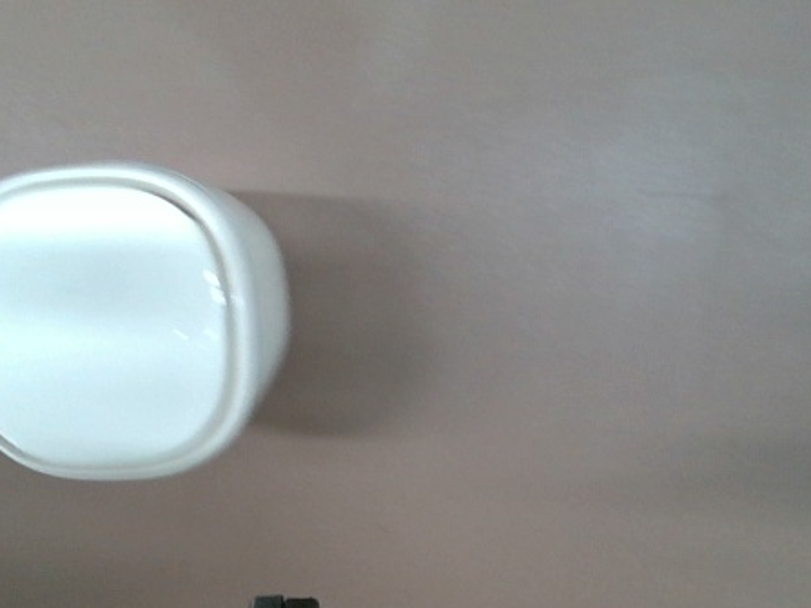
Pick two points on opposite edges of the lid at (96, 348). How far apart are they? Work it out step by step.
Actual span ≈ 13.1 cm
Opposite edges: (76, 168), (111, 477)
Span in the image = √((111 - 76)² + (477 - 168)²) = 311 px
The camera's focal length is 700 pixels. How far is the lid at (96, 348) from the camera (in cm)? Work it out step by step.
Depth = focal length · actual span / span in the image = 700 · 13.1 / 311 = 29.5 cm
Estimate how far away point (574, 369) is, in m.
0.410
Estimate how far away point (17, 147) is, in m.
0.414
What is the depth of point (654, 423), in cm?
41.2
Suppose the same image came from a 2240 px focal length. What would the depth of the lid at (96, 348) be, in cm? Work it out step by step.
Depth = focal length · actual span / span in the image = 2240 · 13.1 / 311 = 94.4 cm
